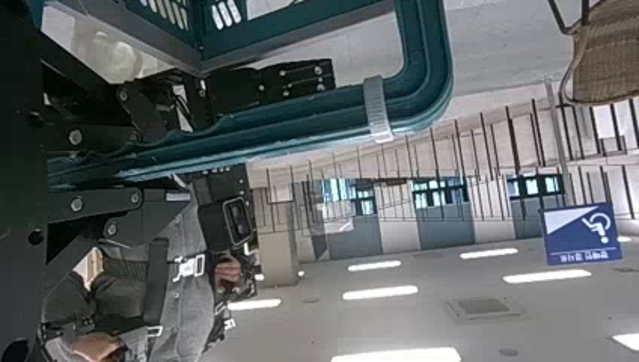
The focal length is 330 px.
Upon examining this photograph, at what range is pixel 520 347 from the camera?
3116 mm

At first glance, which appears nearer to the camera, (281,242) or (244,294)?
(244,294)

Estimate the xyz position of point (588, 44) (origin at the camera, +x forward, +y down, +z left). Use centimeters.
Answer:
(151.9, -65.8, -124.8)

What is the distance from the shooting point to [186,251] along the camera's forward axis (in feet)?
3.474

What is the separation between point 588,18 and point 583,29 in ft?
0.130

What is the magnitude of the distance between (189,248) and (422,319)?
12.651 feet

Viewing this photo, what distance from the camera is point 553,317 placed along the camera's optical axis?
11.884ft

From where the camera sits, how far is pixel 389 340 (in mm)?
3727

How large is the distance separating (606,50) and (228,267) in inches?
77.27

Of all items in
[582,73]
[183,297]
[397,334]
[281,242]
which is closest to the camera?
[183,297]

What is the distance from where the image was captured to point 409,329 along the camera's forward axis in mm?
3920

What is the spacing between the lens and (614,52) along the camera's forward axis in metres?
1.543

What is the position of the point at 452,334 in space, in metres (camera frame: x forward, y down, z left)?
(3.628, 1.669, -1.464)

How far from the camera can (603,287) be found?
4.284m

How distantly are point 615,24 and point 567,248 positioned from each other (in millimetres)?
2649

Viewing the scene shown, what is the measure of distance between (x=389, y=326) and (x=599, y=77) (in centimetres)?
345.4

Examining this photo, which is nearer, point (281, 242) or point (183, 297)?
point (183, 297)

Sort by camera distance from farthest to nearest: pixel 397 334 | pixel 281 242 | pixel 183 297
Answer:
pixel 281 242 → pixel 397 334 → pixel 183 297

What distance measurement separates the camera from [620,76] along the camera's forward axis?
158.1cm

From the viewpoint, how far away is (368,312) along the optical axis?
15.465 ft

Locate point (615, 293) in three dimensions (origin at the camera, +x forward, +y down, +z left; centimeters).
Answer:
(400.9, 134.2, -362.5)

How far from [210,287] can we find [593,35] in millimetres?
1950
